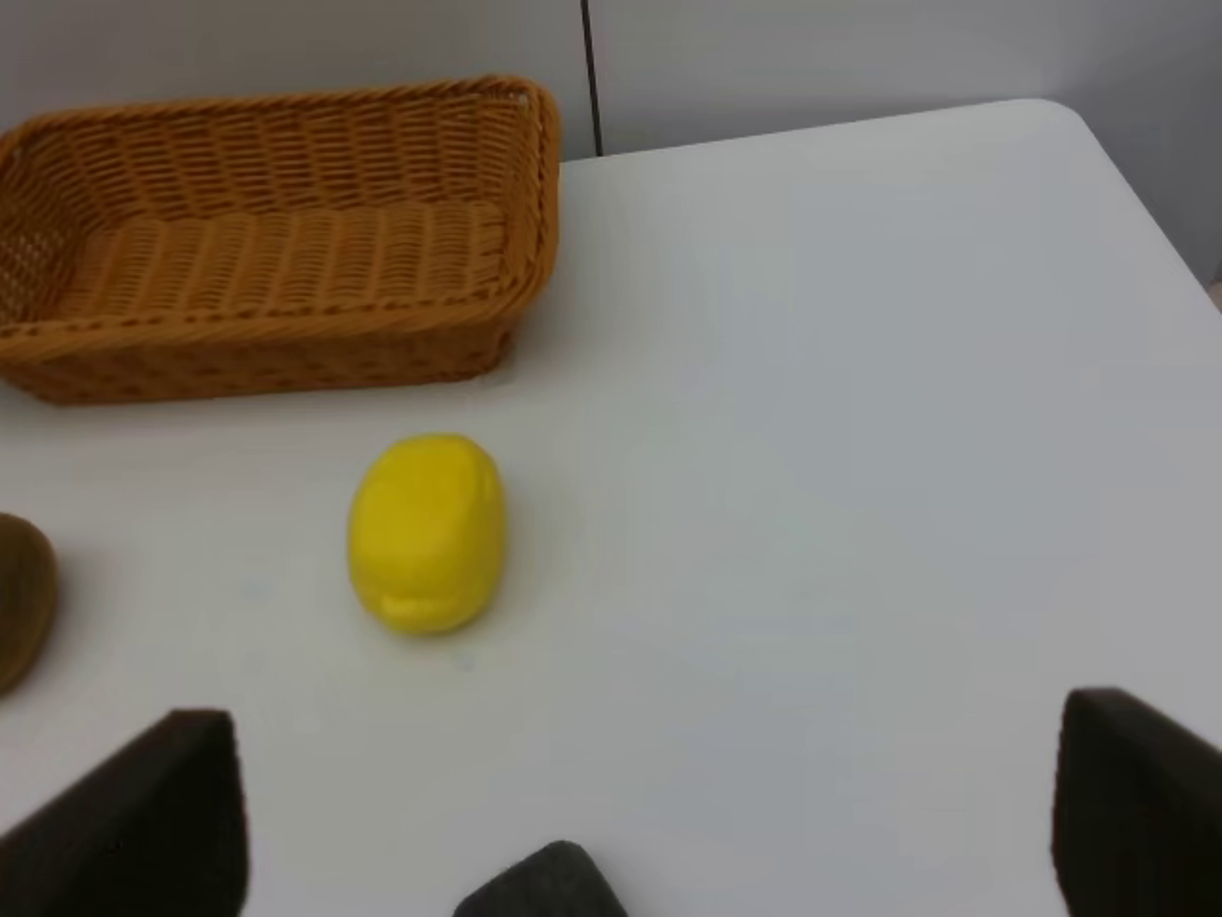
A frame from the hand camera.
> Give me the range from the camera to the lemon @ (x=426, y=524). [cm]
42.2
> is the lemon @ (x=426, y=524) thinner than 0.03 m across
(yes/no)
No.
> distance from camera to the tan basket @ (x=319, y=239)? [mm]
639
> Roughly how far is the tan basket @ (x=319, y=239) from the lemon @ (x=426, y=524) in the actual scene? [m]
0.279
